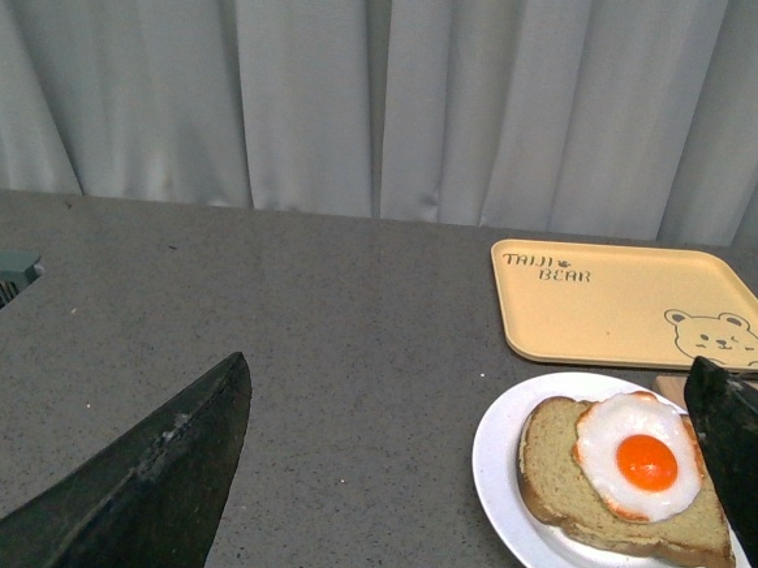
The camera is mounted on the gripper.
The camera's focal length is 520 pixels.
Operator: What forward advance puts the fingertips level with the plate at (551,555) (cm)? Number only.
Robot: 11.9
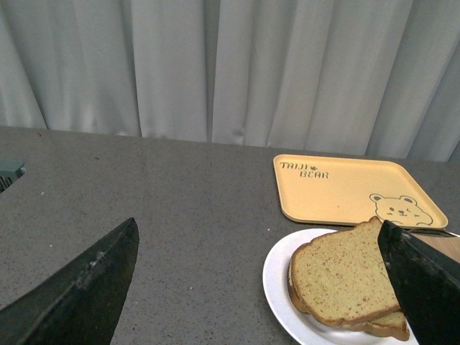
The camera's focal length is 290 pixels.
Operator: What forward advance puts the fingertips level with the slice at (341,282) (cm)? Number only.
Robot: 15.5
